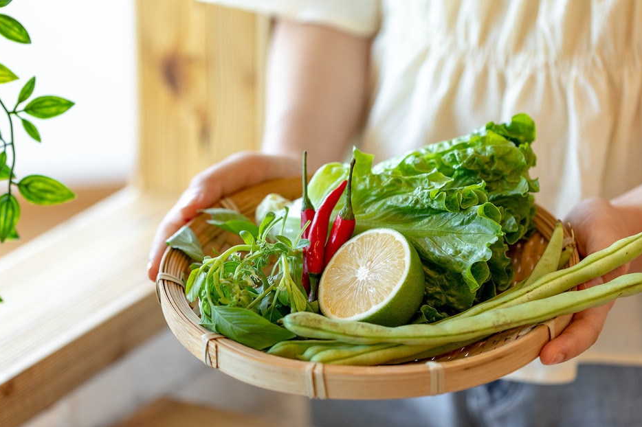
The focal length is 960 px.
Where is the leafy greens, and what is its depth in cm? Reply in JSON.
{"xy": [449, 207], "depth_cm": 63.4}
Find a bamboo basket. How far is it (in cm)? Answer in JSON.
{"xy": [349, 376], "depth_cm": 53.3}
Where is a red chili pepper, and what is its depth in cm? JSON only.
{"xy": [304, 220], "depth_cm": 65.4}
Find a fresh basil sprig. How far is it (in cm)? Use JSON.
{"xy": [246, 279], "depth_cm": 61.0}
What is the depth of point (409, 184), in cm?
66.7
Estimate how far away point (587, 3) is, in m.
0.738
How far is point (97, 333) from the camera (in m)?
0.818
